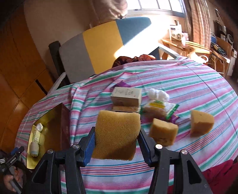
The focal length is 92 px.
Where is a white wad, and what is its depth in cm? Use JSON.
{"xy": [158, 93], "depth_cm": 28.2}
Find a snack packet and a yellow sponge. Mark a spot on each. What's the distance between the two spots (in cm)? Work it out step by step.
Snack packet: pixel (160, 109), depth ≈ 22.9 cm
Yellow sponge: pixel (117, 134), depth ≈ 9.8 cm
Difference across the image ≈ 12.0 cm
Depth difference = 22.9 - 9.8 = 13.1 cm
Total distance = √(difference across the image² + depth difference²) = √(12.0² + 13.1²) = 17.8 cm
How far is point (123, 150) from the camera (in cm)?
9.4
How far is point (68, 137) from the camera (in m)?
0.283
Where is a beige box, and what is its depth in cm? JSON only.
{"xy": [126, 97], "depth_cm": 28.7}
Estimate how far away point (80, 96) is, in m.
0.435
